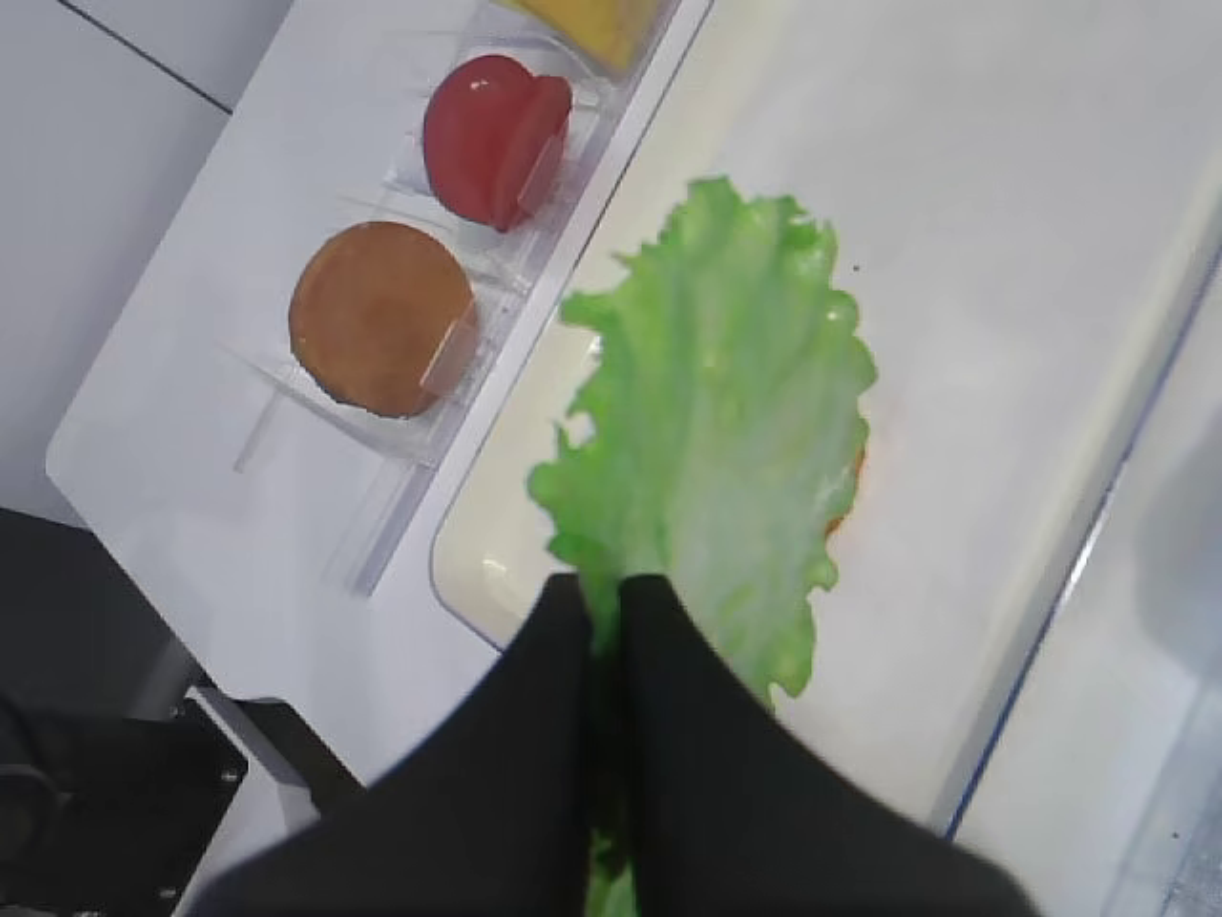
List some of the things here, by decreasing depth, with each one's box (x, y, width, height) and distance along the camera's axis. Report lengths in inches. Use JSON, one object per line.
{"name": "white tray", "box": [48, 0, 660, 779], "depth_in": 21.4}
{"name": "clear plastic container", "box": [229, 0, 462, 594], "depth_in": 19.9}
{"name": "red tomato", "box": [422, 55, 151, 176], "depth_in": 17.8}
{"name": "brown round patty", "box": [288, 222, 189, 194], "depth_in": 17.6}
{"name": "white tray", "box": [433, 0, 789, 825], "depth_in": 13.6}

